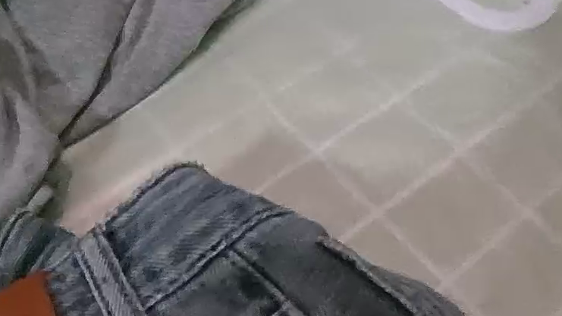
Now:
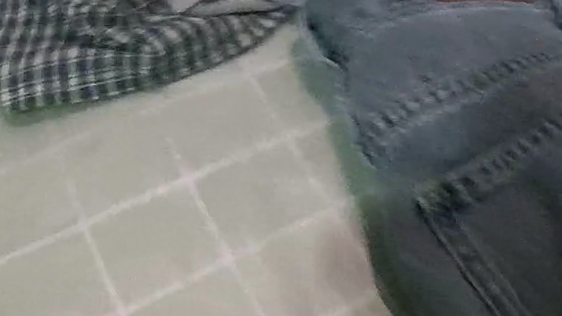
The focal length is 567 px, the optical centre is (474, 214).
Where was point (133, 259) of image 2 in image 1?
out of view
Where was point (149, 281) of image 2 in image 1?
out of view
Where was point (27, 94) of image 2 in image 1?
out of view
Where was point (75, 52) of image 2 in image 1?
out of view
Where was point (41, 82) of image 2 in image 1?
out of view
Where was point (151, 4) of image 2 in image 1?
out of view
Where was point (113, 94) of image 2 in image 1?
out of view
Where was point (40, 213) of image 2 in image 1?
out of view
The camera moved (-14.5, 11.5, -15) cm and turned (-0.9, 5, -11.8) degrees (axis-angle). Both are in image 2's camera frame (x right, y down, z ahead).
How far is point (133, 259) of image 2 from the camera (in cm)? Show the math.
In image 1: out of view, so can't triangulate
Depth by eye ≈ 18.4 cm
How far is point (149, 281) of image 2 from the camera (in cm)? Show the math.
In image 1: out of view, so can't triangulate
Depth by eye ≈ 18.3 cm
